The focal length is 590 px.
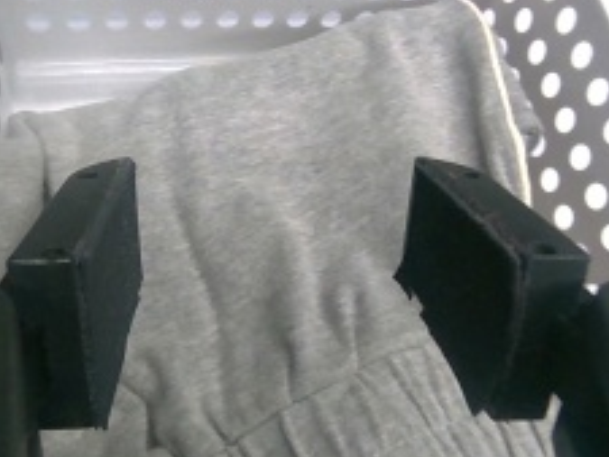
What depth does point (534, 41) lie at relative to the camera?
0.226 m

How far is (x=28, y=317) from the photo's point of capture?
76mm

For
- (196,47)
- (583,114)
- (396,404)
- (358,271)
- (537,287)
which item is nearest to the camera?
(537,287)

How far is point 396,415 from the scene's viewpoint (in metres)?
0.151

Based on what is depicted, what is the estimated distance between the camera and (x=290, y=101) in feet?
0.694

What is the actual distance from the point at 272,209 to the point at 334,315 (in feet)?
0.130

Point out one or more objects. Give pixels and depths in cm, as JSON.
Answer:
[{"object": "white perforated basket", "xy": [604, 150], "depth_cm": 19.9}]

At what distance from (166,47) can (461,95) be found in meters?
0.117

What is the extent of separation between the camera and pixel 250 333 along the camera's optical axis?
16.9 cm

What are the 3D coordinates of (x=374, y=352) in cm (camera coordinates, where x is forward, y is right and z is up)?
(16.3, 1.9, -3.4)

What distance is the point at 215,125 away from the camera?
0.195 metres

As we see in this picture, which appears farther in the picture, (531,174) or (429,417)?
(531,174)

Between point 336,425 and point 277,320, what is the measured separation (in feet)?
0.114

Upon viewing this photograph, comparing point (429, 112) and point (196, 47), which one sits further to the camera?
point (196, 47)

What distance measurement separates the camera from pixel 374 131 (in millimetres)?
203

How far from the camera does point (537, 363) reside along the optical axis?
8.7 centimetres

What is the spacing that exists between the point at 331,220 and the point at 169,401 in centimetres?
7.7

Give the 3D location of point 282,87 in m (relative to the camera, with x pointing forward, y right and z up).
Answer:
(0.212, -0.008, 0.050)
